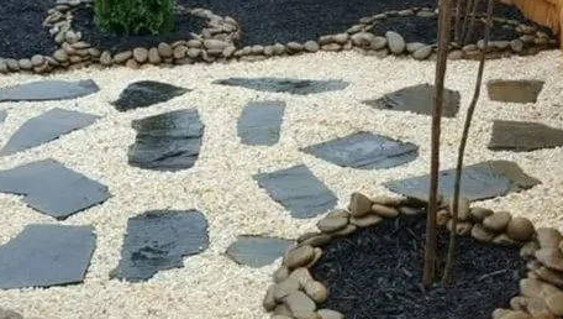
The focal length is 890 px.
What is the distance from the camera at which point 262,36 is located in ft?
23.6

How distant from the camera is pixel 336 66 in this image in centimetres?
655

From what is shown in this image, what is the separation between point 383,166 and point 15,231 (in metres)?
1.94

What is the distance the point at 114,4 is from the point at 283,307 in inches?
169

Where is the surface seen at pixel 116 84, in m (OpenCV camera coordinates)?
(-1.17, -0.53, 6.29)

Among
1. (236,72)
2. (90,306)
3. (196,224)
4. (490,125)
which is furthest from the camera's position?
(236,72)

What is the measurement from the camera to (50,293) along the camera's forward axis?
3.63m

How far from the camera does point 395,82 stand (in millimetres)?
6145

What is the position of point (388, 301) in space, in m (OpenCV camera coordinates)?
(0.40, 0.53, 3.36)

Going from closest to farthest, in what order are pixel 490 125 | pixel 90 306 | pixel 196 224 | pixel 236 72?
pixel 90 306, pixel 196 224, pixel 490 125, pixel 236 72

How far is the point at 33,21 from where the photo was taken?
24.7 feet

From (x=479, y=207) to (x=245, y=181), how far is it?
4.16 feet

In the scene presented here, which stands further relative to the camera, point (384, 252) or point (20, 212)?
point (20, 212)

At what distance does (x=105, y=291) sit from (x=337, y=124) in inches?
86.6

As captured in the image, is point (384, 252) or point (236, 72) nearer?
point (384, 252)

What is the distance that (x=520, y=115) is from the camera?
5432 mm

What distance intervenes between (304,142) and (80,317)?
6.79 ft

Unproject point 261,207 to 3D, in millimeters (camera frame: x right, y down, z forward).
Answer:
(-103, 236, 4379)

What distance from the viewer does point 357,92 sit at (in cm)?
597

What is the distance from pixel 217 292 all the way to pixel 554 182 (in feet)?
6.17

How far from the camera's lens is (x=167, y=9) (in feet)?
23.4

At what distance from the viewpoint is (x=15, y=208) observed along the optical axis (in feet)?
14.4
